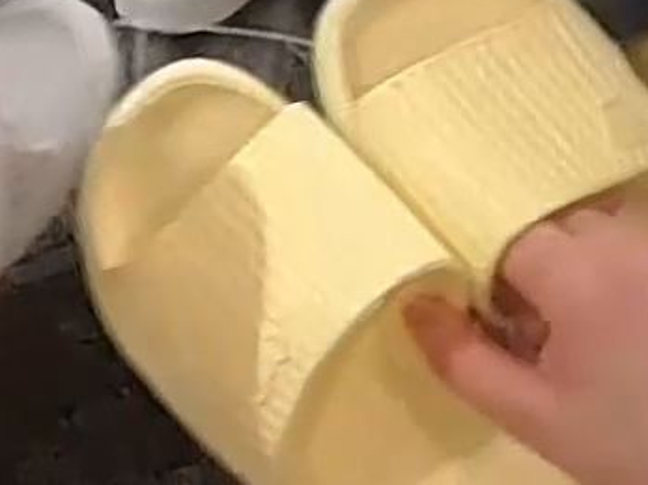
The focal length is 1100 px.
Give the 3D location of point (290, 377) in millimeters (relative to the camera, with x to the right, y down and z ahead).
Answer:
(-11, 43, 347)

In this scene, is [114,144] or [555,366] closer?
[555,366]

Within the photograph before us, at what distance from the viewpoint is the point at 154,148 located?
0.398 metres

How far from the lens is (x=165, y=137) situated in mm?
399

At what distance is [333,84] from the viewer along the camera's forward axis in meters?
0.413

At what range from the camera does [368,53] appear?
0.413 m

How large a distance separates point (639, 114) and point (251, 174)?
13.5 centimetres

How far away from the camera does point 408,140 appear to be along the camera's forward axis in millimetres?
383

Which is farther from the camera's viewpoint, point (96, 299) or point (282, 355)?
point (96, 299)

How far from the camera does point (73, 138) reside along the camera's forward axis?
0.401 m

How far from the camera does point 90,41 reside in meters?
0.403

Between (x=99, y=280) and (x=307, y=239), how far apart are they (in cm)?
8.1

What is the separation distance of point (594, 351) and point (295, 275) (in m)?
0.097

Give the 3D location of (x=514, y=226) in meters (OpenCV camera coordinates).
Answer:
(0.062, -0.005, 0.365)

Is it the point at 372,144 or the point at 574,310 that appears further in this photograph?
the point at 372,144

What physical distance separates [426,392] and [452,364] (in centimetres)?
2.9

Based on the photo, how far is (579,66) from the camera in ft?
1.292

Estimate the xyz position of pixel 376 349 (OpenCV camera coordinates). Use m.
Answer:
(0.018, 0.038, 0.389)

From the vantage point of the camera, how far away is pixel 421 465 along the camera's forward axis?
38.7cm

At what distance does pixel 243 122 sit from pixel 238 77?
0.017m

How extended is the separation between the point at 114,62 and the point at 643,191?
7.88 inches
